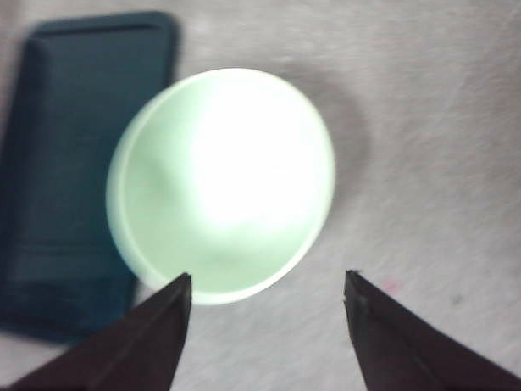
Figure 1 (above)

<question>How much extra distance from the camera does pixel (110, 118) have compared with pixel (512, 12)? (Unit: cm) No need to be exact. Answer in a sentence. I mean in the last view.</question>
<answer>Pixel (110, 118) is farther by 7 centimetres.</answer>
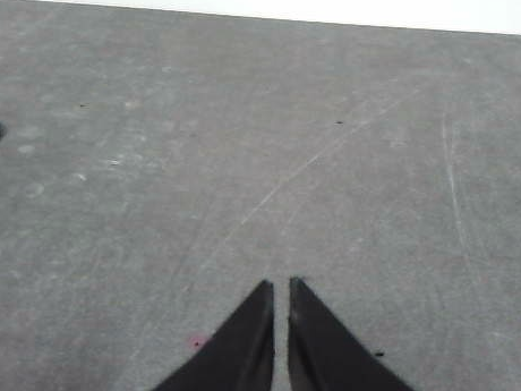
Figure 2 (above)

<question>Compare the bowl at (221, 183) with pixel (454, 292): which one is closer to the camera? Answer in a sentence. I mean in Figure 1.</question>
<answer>Pretty sure it's pixel (454, 292).</answer>
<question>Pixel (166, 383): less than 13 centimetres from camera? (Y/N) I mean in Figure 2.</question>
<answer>Y</answer>
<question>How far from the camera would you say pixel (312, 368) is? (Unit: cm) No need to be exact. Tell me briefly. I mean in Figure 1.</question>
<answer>About 24 centimetres.</answer>
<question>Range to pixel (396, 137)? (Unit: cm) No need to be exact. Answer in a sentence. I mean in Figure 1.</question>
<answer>It's roughly 25 centimetres from the lens.</answer>
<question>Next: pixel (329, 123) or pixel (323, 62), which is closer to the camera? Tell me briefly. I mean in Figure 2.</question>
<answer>pixel (329, 123)</answer>
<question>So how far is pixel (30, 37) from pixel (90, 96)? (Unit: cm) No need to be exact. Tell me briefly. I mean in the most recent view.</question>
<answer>Roughly 17 centimetres in a straight line.</answer>
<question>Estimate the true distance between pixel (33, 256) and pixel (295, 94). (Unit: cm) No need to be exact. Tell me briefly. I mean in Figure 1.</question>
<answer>Straight line: 25 centimetres.</answer>
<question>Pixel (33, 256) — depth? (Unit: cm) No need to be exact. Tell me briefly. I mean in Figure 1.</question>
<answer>Looks like 32 centimetres.</answer>
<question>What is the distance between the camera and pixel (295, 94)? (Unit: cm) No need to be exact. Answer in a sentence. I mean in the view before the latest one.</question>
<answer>It's 23 centimetres away.</answer>
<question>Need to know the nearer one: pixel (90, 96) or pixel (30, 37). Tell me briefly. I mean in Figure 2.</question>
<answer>Should be pixel (90, 96).</answer>
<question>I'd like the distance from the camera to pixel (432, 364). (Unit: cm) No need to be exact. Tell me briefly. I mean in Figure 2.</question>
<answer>Approximately 25 centimetres.</answer>
